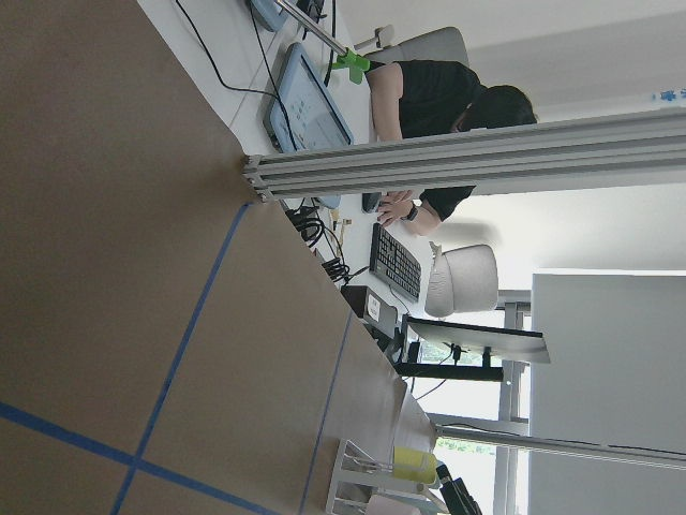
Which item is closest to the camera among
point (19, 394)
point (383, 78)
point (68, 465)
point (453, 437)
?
point (19, 394)

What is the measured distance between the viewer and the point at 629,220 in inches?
94.40

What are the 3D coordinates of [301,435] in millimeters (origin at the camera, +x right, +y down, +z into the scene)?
(-69, 288, 823)

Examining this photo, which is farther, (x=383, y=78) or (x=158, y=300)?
(x=383, y=78)

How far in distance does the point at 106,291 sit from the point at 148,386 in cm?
11.6

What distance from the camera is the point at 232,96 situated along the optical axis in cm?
83.0

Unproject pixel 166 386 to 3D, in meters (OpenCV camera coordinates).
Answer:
(-0.196, 0.140, 0.552)

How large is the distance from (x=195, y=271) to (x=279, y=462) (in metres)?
0.34

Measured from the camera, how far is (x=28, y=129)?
41.4 centimetres

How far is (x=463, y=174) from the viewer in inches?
23.07

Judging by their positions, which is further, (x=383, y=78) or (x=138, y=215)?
(x=383, y=78)

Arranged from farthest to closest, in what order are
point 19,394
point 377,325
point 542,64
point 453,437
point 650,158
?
1. point 542,64
2. point 453,437
3. point 377,325
4. point 650,158
5. point 19,394

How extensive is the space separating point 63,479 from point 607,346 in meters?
2.73

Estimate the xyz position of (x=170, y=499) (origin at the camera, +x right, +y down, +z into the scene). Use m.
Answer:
(-0.192, 0.266, 0.555)

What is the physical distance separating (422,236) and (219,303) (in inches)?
51.68

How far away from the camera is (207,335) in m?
0.61

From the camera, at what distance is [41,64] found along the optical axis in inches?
16.70

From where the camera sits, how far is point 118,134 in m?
0.50

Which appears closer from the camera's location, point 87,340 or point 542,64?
point 87,340

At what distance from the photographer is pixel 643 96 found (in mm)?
2231

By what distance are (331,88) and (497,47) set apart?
1729 mm

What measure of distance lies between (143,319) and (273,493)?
376 millimetres

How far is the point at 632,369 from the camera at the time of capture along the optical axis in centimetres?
252.2
